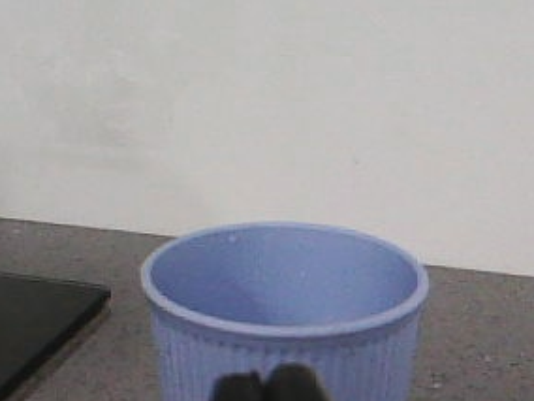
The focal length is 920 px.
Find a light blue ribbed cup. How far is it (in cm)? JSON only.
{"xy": [251, 296], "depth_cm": 30.4}
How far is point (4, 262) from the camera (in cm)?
54.5
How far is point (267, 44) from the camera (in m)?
0.550
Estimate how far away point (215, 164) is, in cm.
57.5
